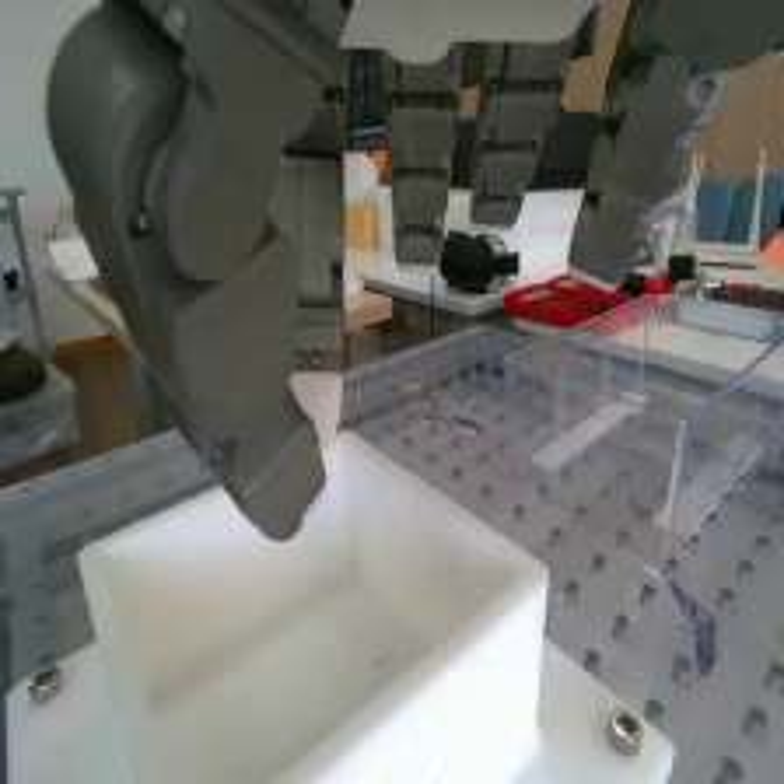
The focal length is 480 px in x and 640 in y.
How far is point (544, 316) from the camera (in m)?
0.820
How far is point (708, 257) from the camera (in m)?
1.212
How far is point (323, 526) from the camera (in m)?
0.207
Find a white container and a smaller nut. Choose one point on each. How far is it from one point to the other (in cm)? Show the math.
White container: pixel (397, 638), depth: about 18.9 cm
Smaller nut: pixel (624, 729), depth: about 16.4 cm
Gap across the image: about 8.0 cm
Depth gap = 18.9 - 16.4 = 2.5 cm
Total distance = sqrt(gap across the image^2 + depth gap^2) = sqrt(8.0^2 + 2.5^2) = 8.4 cm
